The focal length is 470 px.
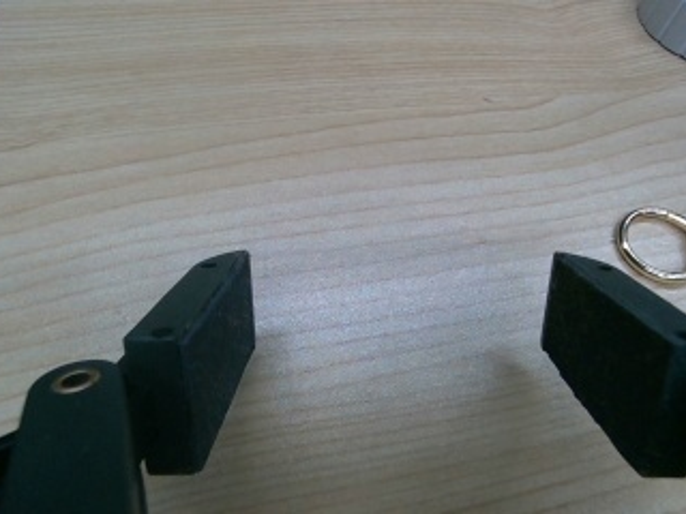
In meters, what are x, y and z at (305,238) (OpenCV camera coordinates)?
(-0.010, -0.005, 0.125)

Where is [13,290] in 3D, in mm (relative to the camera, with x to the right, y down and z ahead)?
(-80, 8, 115)

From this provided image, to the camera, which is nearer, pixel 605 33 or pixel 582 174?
pixel 582 174

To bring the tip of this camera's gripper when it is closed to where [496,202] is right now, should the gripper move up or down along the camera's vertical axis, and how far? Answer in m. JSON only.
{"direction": "up", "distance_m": 0.023}

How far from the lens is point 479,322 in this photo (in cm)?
11.4

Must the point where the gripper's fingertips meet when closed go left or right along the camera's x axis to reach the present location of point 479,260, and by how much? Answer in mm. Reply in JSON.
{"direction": "right", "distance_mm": 23}

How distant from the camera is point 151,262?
0.12 metres

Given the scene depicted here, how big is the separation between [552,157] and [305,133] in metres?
0.08

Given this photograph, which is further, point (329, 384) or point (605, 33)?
point (605, 33)

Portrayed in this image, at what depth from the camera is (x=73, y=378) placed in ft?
0.21

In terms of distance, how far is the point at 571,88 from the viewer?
156 millimetres

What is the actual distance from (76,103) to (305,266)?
9.3cm

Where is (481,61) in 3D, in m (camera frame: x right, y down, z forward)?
(0.049, -0.069, 0.162)

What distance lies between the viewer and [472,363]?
0.11 metres

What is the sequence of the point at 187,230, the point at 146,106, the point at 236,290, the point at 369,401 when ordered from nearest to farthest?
the point at 236,290 → the point at 369,401 → the point at 187,230 → the point at 146,106

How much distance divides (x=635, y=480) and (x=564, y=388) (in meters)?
0.02

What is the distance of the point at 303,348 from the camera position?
0.361ft

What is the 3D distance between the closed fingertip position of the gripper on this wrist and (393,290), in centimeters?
0.5

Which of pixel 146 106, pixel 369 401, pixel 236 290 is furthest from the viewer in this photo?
pixel 146 106

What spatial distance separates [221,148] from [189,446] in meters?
0.09

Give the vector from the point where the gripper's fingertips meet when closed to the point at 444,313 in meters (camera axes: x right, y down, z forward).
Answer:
(0.012, 0.007, 0.002)

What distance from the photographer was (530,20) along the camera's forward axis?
174mm

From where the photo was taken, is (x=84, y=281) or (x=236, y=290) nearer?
(x=236, y=290)

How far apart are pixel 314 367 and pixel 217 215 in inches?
1.97

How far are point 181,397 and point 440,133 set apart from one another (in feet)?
0.36

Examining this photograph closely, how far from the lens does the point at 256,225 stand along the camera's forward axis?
12.6 cm

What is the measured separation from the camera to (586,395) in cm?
8.0
